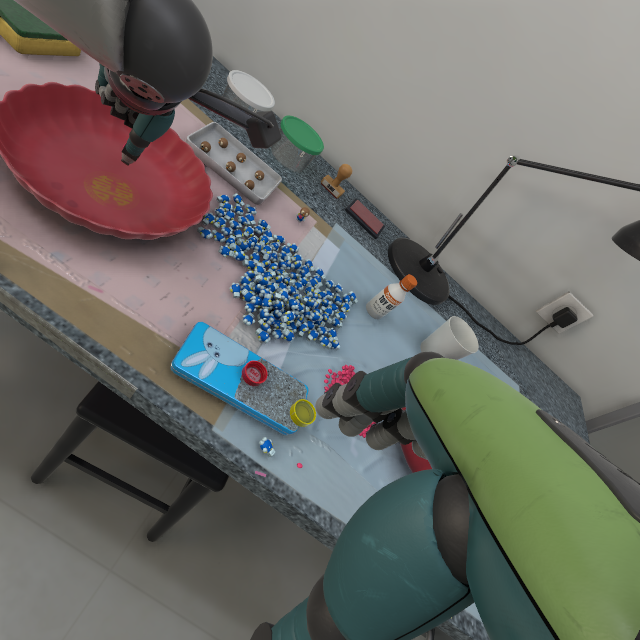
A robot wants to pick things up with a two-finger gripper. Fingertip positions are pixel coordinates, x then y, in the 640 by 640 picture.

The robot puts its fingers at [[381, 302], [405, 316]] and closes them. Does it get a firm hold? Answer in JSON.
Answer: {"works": false, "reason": "misses"}

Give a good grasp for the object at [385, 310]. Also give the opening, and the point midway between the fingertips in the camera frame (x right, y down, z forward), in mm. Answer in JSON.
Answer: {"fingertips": [[389, 280], [407, 302]], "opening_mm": 45, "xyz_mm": [127, -47, 664]}

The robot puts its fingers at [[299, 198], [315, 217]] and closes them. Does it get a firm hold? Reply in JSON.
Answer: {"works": false, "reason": "misses"}

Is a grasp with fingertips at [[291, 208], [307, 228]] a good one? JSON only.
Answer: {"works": true}

